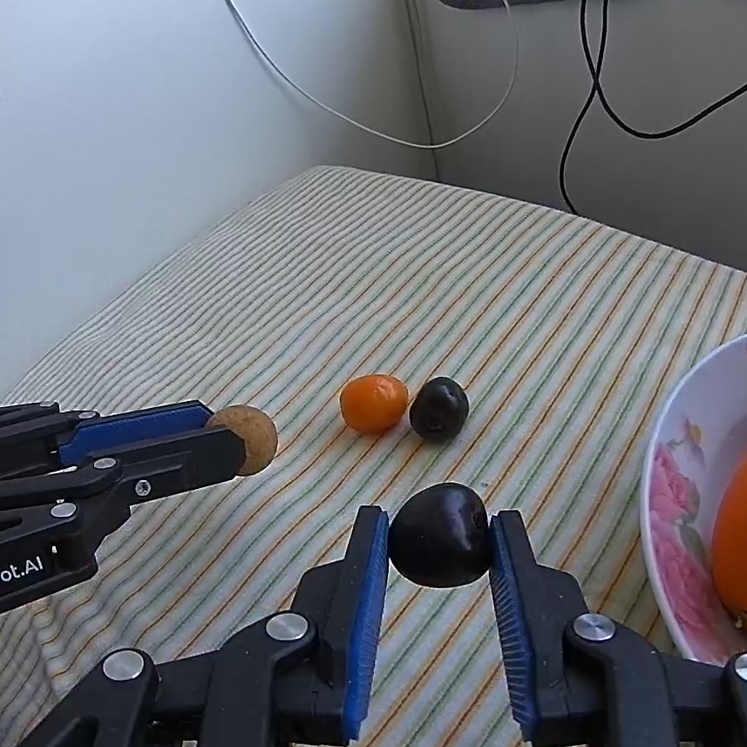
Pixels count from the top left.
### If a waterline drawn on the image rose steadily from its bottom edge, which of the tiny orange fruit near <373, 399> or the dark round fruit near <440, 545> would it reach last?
The tiny orange fruit.

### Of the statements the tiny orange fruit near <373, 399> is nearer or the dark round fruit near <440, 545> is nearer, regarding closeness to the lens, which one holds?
The dark round fruit is nearer.

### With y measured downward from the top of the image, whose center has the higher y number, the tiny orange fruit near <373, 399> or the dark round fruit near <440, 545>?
The dark round fruit.

